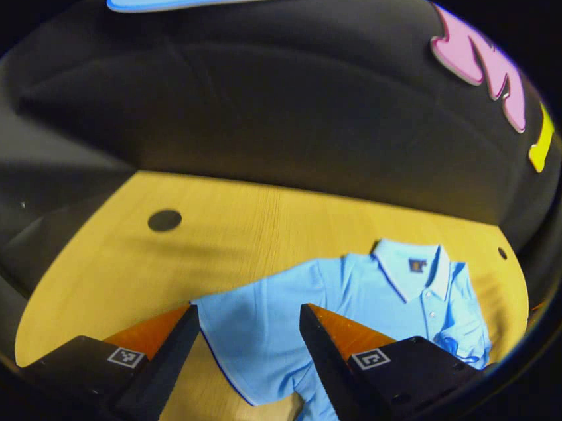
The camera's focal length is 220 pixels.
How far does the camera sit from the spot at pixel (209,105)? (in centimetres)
about 23.3 centimetres

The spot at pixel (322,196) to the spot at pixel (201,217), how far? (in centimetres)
about 23.0 centimetres

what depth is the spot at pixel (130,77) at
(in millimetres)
about 172 millimetres

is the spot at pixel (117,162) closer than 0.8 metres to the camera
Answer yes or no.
yes

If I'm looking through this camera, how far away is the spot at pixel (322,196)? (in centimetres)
about 41.2 centimetres

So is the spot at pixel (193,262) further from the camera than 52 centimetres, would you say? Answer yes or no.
no

